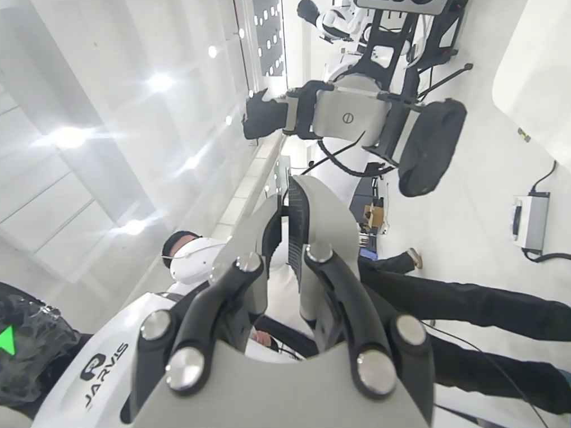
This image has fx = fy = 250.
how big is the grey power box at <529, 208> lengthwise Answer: 253 millimetres.
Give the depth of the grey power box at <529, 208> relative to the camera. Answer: 1161 millimetres.
